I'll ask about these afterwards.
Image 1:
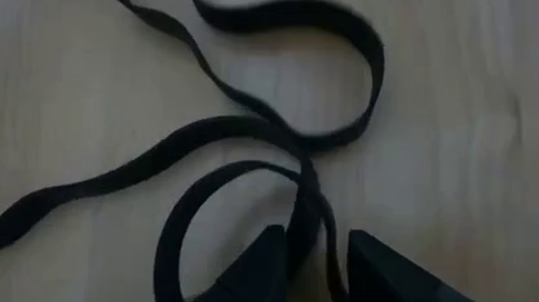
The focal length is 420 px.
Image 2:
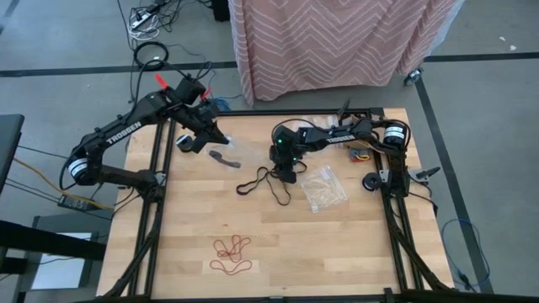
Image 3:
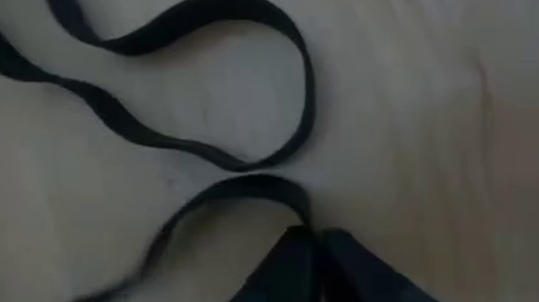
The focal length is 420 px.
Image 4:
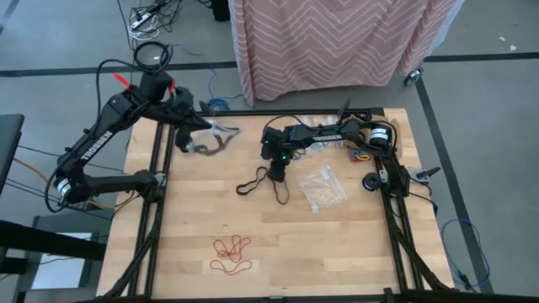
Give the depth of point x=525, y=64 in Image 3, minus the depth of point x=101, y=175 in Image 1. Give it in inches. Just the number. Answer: -1.6
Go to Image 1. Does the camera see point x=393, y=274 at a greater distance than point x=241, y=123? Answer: no
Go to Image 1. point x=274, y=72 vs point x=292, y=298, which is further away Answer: point x=274, y=72
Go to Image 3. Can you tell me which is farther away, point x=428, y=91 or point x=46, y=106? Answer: point x=46, y=106
